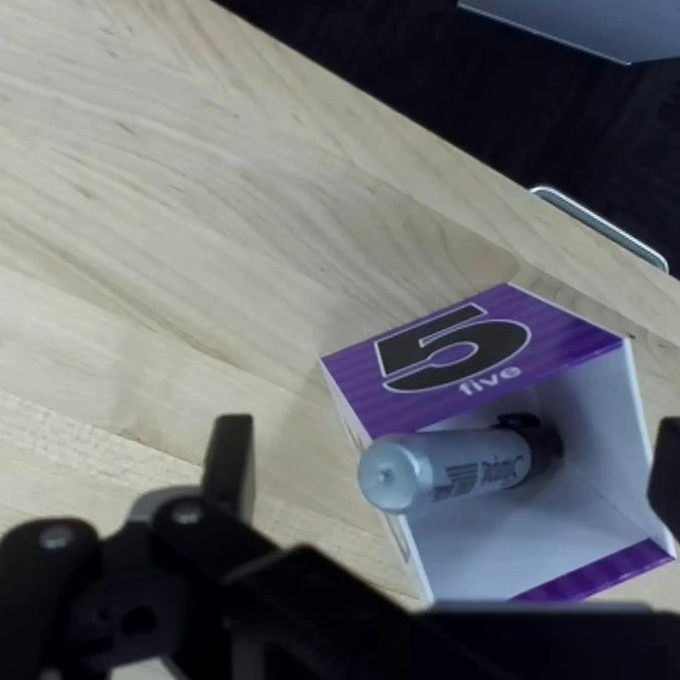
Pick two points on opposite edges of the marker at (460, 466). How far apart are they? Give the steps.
Actual size: about 1.8 cm
Opposite edges: (455, 430), (465, 495)
Size in the image = sqrt((465 - 455)^2 + (495 - 430)^2) = 66 px
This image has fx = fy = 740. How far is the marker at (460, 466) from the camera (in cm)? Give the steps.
Distance from the camera = focal length * actual size / size in the image = 740 * 1.8 / 66 = 20.2 cm
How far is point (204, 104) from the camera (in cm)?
24.7
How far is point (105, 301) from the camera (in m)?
0.260
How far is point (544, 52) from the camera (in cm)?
111.8
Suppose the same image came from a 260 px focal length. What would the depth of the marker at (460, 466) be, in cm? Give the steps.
Distance from the camera = focal length * actual size / size in the image = 260 * 1.8 / 66 = 7.1 cm
